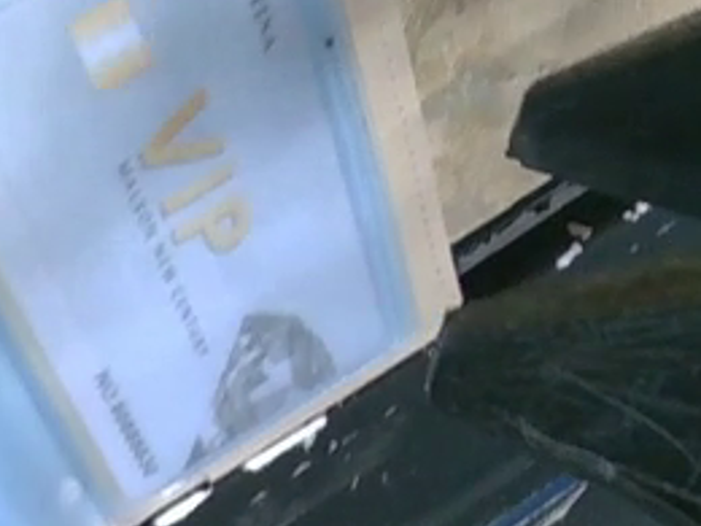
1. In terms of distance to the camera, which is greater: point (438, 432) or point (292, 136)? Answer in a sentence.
Point (438, 432) is further.
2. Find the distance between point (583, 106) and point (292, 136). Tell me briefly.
approx 4.2 centimeters
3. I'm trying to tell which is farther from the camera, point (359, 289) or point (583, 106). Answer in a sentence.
Point (359, 289) is further.
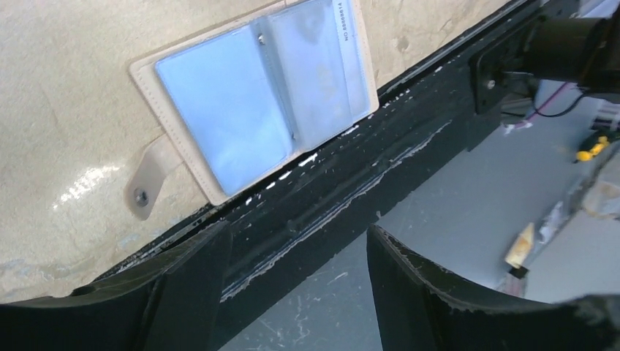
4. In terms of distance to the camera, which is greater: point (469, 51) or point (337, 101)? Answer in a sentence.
Point (469, 51) is further.
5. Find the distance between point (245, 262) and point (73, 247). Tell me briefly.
approx 11.6 centimeters
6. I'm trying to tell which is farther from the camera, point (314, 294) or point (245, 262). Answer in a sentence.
Point (314, 294) is further.
